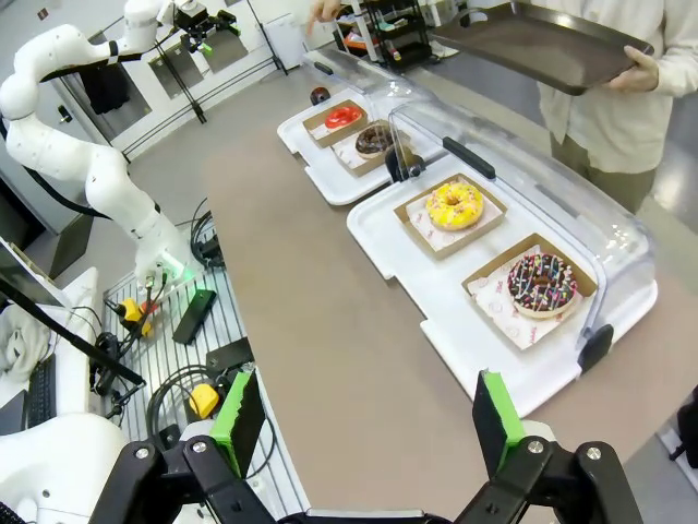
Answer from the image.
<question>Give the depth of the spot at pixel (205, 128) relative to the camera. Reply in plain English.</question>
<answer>The depth of the spot at pixel (205, 128) is 359.3 centimeters.</answer>
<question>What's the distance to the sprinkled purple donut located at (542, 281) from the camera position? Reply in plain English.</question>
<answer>Along the camera's viewing axis, the sprinkled purple donut located at (542, 281) is 47.4 centimeters out.</answer>
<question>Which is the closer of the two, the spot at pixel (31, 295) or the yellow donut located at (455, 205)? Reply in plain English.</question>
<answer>Checking the spot at pixel (31, 295) against the yellow donut located at (455, 205), the one with less depth is the yellow donut located at (455, 205).</answer>
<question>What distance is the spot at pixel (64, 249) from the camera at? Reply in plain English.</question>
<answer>Seen from the camera, the spot at pixel (64, 249) lies at a depth of 326.9 centimeters.</answer>
